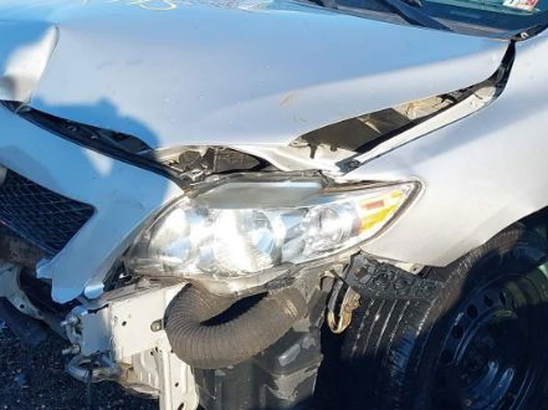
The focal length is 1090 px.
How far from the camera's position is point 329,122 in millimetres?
2632

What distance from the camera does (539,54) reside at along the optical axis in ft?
9.82

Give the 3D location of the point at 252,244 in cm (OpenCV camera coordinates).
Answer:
(-5, 9, 259)

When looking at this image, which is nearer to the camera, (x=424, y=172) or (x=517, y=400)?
(x=424, y=172)

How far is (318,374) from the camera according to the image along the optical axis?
114 inches

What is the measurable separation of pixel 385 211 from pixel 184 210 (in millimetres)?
478

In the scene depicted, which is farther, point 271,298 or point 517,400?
point 517,400

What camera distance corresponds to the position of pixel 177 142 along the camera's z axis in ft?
8.61

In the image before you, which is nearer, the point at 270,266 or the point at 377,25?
the point at 270,266

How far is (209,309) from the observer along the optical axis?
269 centimetres

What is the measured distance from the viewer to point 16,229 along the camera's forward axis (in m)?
2.97

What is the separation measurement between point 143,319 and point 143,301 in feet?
0.15

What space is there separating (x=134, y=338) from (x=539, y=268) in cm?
116

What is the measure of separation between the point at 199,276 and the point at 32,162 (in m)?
0.59

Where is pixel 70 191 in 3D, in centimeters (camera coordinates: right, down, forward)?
(-50, -4, 278)

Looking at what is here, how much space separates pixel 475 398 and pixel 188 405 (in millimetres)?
840

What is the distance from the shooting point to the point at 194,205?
263cm

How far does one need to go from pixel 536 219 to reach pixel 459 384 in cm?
51

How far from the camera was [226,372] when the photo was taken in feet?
9.11

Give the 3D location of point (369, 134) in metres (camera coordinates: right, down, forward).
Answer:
(0.25, -0.18, 2.83)

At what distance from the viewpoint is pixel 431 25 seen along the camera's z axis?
10.4 ft
